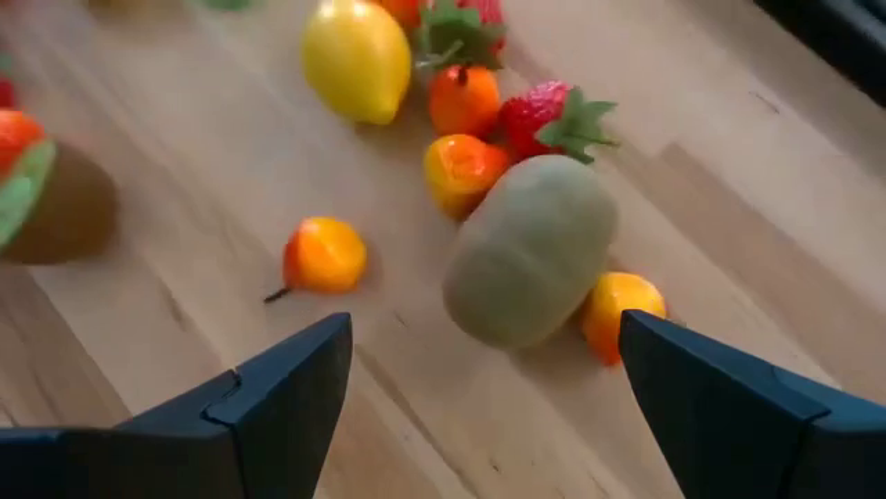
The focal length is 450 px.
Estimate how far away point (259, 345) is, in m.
0.191
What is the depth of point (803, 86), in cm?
19.0
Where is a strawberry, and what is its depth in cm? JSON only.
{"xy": [550, 118], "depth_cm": 16.7}
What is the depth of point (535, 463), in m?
0.176
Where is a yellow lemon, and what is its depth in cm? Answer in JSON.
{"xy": [356, 56], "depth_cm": 16.9}
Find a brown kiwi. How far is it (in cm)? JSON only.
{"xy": [530, 250], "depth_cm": 14.8}
